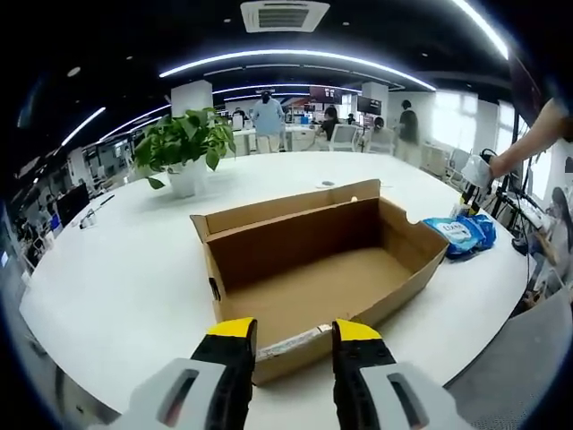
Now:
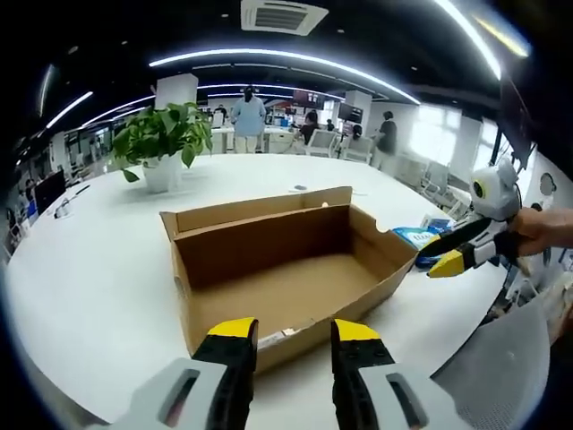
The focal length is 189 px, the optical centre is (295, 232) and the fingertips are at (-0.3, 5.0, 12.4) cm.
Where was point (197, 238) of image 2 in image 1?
[228, 239]
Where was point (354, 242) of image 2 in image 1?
[386, 235]
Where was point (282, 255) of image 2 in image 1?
[314, 252]
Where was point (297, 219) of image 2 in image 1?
[327, 215]
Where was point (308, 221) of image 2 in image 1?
[338, 216]
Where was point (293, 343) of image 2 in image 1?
[327, 339]
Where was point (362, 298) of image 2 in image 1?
[394, 293]
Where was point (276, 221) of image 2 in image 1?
[306, 218]
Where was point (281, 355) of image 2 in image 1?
[319, 351]
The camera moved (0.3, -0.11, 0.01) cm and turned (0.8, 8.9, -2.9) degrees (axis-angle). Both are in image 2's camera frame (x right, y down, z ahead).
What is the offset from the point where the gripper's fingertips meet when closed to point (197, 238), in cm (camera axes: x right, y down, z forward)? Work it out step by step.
In image 1: (228, 239)
Lens distortion: small
Without the rotation = (228, 239) rotated by (-0.8, -8.9, 2.9) degrees = (192, 238)
Parallax in x = 192 - 197 = -5 px, too small to triangulate
Estimated depth: about 20.8 cm
Right of the camera: about -11.9 cm
Down from the camera: about 0.7 cm
Offset = (right, down, depth) - fingertips = (-11.9, 0.7, 20.8) - (-0.3, 5.0, 12.4) = (-11.6, -4.3, 8.4) cm
Between the fingers? no
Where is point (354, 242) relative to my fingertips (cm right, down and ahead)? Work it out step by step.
In image 1: (386, 235)
Lens distortion: small
Without the rotation = (386, 235) rotated by (-0.8, -8.9, 2.9) degrees = (352, 241)
Parallax in x = 352 - 354 = -2 px, too small to triangulate
Estimated depth: about 33.3 cm
Right of the camera: about 10.9 cm
Down from the camera: about 1.7 cm
Offset = (right, down, depth) - fingertips = (10.9, 1.7, 33.3) - (-0.3, 5.0, 12.4) = (11.2, -3.3, 20.9) cm
Between the fingers? no
